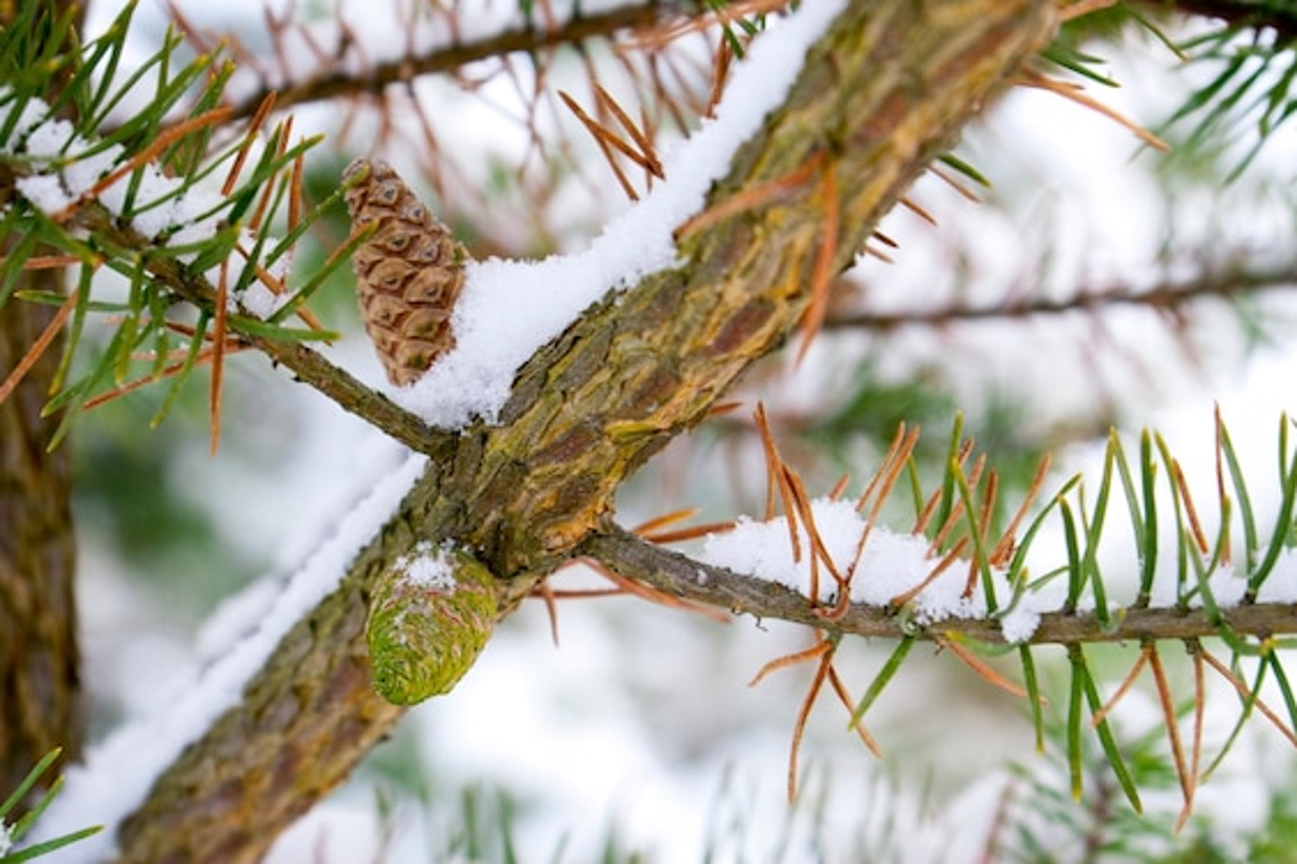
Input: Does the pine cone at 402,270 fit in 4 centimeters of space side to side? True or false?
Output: true
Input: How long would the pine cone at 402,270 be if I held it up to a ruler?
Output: 4.3 centimeters
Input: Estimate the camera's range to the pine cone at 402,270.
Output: 39.3 centimeters
